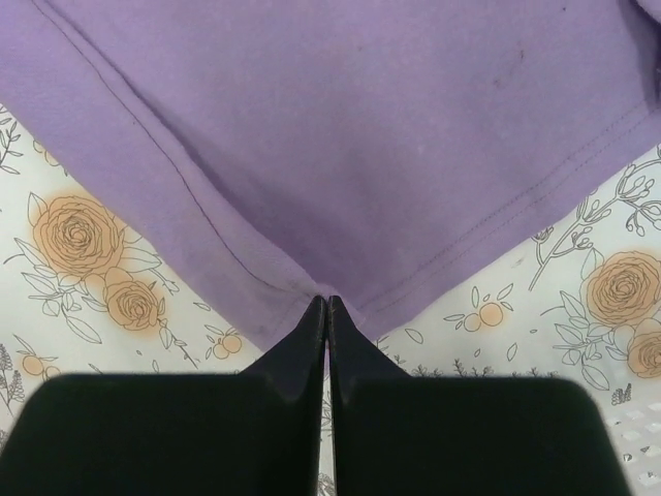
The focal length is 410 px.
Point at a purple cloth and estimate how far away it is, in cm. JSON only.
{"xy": [358, 150], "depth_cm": 17.8}
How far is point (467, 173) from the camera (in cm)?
18.0
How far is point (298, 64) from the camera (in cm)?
16.9
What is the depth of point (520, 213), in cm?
18.3
